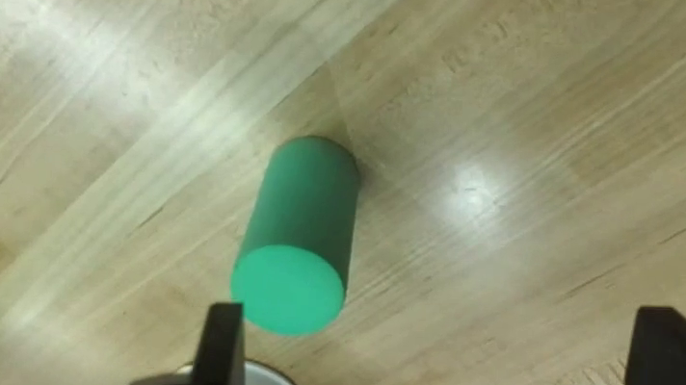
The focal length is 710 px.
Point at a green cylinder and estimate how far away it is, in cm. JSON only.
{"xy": [293, 261], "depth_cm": 21.4}
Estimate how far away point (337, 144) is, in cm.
28.2
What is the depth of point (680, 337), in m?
0.140
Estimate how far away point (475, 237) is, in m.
0.301
